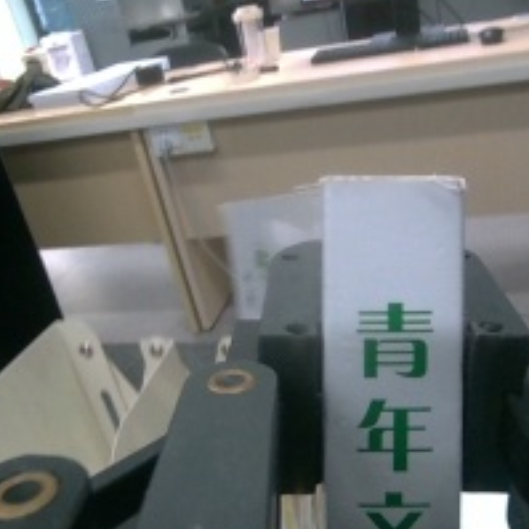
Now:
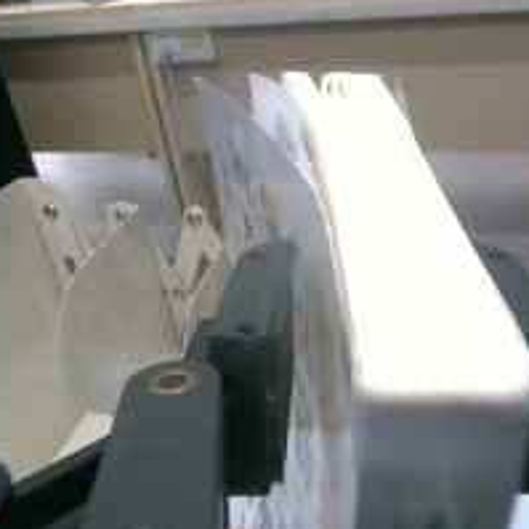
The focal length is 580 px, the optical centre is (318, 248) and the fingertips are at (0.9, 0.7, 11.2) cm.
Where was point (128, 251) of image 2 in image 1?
[167, 387]
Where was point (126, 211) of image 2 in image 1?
[160, 347]
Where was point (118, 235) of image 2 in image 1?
[158, 374]
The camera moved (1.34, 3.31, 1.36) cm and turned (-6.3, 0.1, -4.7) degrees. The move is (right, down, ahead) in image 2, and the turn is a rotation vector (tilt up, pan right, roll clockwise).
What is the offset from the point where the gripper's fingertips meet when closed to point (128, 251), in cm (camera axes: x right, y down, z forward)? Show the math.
Same point in image 1: (167, 387)
Lens distortion: small
Without the rotation = (167, 387) rotated by (6.3, -0.1, 4.7) degrees = (161, 309)
Parallax in y = 309 - 251 = 58 px
Pixels from centre = 309 - 248 = 61 px
Depth = (focal length * move down - pixels from centre * move ahead) / parallax = (580 * 3.31 - 61 * 1.36) / 58 = (1919.8 - 82.96) / 58 = 1836.84 / 58 = 31.7 cm
Right of the camera = (x - centre x) * depth / focal length = (128 - 318) * 31.7 / 580 = -10.4 cm
Down from the camera = (y - centre y) * depth / focal length = (251 - 248) * 31.7 / 580 = 0.2 cm
From the fingertips = (right, down, depth) - fingertips = (-10.4, 0.2, 31.7) - (0.9, 0.7, 11.2) = (-11.3, -0.5, 20.5) cm
Would closing now pinch that exact spot? no
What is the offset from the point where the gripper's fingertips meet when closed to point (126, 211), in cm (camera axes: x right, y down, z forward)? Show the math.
Same point in image 1: (160, 347)
Lens distortion: small
Without the rotation = (160, 347) rotated by (6.3, -0.1, 4.7) degrees = (156, 269)
Parallax in y = 269 - 211 = 58 px
Pixels from centre = 269 - 248 = 21 px
Depth = (focal length * move down - pixels from centre * move ahead) / parallax = (580 * 3.31 - 21 * 1.36) / 58 = (1919.8 - 28.56) / 58 = 1891.24 / 58 = 32.6 cm
Right of the camera = (x - centre x) * depth / focal length = (126 - 318) * 32.6 / 580 = -10.8 cm
Down from the camera = (y - centre y) * depth / focal length = (211 - 248) * 32.6 / 580 = -2.1 cm
From the fingertips = (right, down, depth) - fingertips = (-10.8, -2.1, 32.6) - (0.9, 0.7, 11.2) = (-11.7, -2.8, 21.4) cm
Would closing now pinch that exact spot? no
